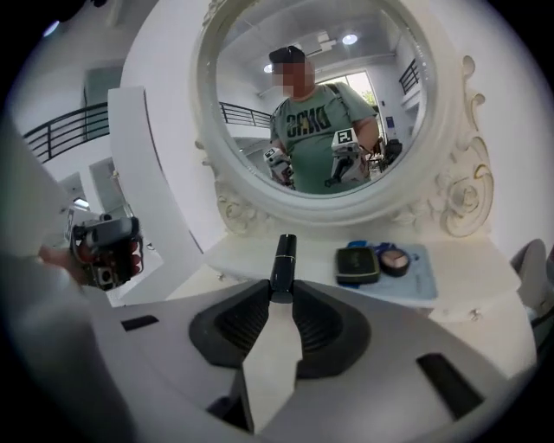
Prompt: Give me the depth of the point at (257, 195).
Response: The point at (257, 195) sits about 29.0 cm away.

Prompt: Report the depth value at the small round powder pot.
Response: Roughly 15.6 cm.

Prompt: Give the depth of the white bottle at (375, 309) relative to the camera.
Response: I can't find the white bottle in this picture.

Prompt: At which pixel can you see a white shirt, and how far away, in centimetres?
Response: The camera can't see the white shirt from here.

